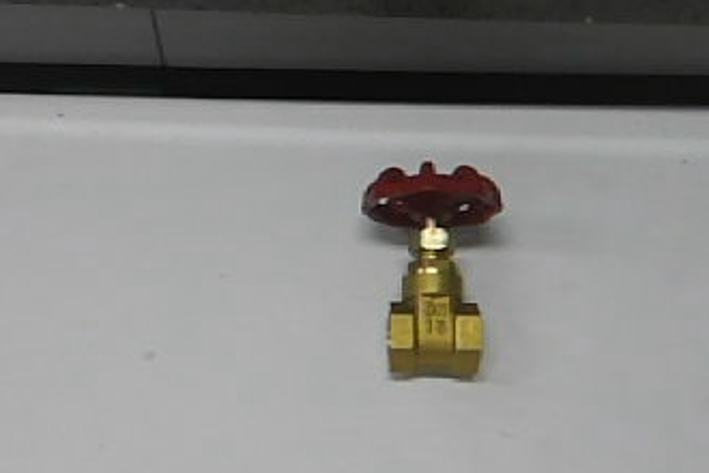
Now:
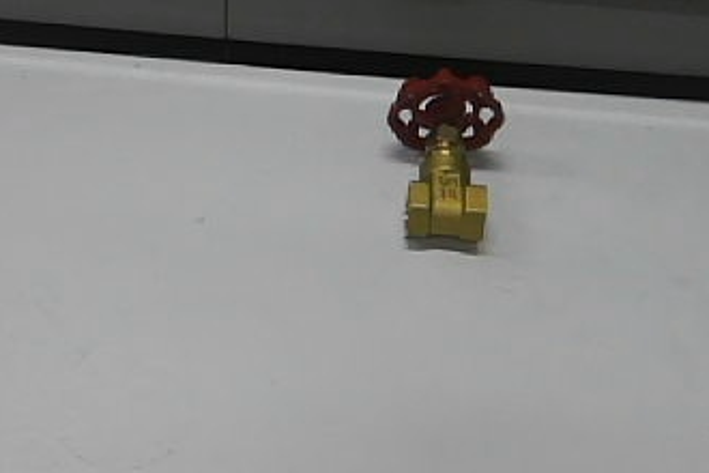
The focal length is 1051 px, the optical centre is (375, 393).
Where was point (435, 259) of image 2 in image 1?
[423, 392]
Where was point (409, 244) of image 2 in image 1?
[393, 375]
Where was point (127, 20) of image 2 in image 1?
[43, 54]
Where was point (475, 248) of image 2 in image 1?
[470, 377]
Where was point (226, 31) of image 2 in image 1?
[162, 59]
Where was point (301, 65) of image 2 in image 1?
[260, 93]
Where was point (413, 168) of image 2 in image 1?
[396, 253]
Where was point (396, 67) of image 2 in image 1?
[375, 88]
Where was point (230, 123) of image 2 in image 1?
[178, 199]
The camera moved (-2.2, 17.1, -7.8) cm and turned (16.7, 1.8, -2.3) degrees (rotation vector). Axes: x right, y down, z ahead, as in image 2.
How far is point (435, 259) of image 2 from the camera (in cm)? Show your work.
Match in image 1: (423, 392)
Lens distortion: small
Without the rotation = (423, 392) rotated by (-16.7, -1.8, 2.3) degrees = (385, 708)
Disparity in y = 708 - 259 = 449 px
Pixels from centre = 708 - 393 = 315 px
Depth = (focal length · move down - pixels from centre · move ahead) / disparity = (1051 · 17.1 - 315 · (-7.8)) / 449 = (17972.1 - (-2457)) / 449 = 20429.1 / 449 = 45.5 cm
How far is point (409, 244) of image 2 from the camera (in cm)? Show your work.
Match in image 1: (393, 375)
Lens distortion: small
Without the rotation = (393, 375) rotated by (-16.7, -1.8, 2.3) degrees = (354, 689)
Disparity in y = 689 - 244 = 445 px
Pixels from centre = 689 - 393 = 296 px
Depth = (focal length · move down - pixels from centre · move ahead) / disparity = (1051 · 17.1 - 296 · (-7.8)) / 445 = (17972.1 - (-2308.8)) / 445 = 20280.9 / 445 = 45.6 cm
